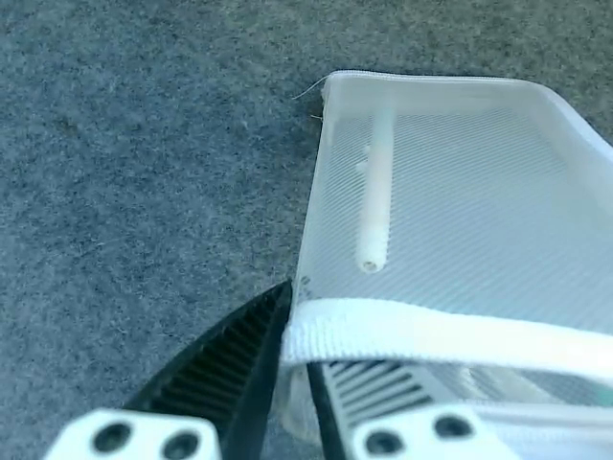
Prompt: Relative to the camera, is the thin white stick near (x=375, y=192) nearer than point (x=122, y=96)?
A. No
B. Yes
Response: B. Yes

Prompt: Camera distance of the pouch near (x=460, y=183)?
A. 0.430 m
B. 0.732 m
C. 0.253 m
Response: C. 0.253 m

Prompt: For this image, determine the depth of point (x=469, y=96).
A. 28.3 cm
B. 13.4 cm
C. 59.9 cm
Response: A. 28.3 cm

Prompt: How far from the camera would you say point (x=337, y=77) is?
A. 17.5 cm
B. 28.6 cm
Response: B. 28.6 cm

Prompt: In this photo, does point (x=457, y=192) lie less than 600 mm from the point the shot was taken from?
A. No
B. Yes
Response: B. Yes

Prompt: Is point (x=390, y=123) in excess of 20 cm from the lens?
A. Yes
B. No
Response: A. Yes

